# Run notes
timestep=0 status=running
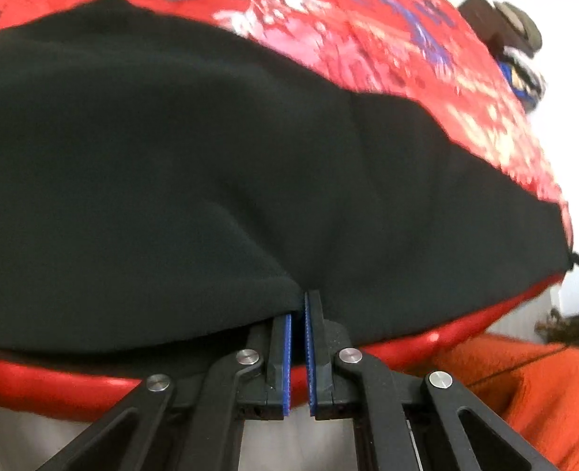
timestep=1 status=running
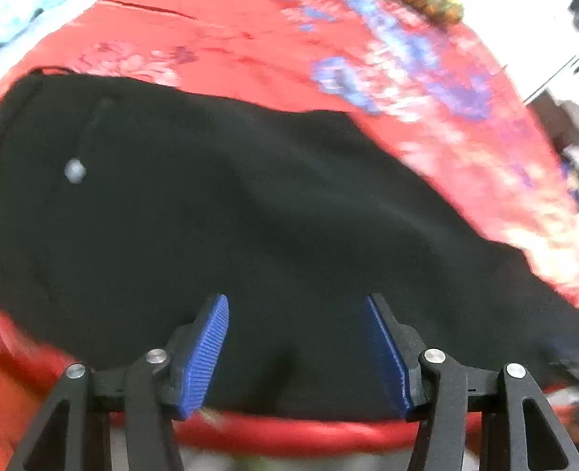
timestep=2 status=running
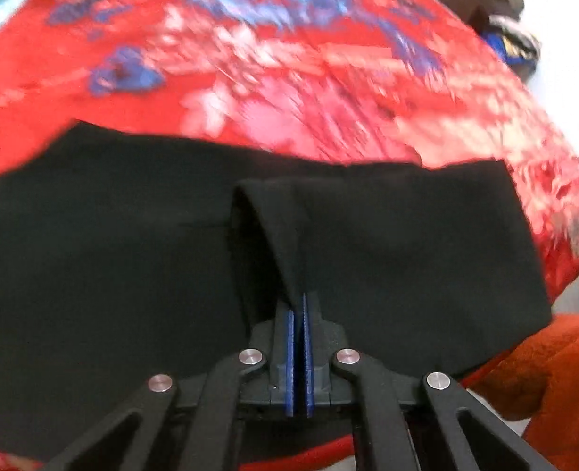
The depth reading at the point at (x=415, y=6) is 0.524 m.
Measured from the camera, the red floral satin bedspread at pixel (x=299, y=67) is 0.298 m away.
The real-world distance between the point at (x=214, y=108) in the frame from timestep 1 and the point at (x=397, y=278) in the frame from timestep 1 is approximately 0.189 m.
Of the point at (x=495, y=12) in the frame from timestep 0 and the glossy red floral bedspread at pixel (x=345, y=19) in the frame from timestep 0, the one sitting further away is the point at (x=495, y=12) in the frame from timestep 0.
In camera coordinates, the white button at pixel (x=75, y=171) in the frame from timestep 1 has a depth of 0.136 m.
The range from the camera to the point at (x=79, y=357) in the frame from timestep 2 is 0.119 m.
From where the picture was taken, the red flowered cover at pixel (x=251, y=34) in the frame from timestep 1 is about 0.320 m away.
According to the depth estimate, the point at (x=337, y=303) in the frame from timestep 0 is 0.153 m from the camera.
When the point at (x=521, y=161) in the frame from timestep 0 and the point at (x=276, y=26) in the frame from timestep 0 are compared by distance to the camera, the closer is the point at (x=276, y=26) in the frame from timestep 0.
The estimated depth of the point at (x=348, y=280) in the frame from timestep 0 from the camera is 0.161 m.
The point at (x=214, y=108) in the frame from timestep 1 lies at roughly 0.192 m from the camera.
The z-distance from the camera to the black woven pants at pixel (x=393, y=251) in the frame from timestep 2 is 0.164 m.
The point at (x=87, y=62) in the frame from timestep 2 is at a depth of 0.255 m.
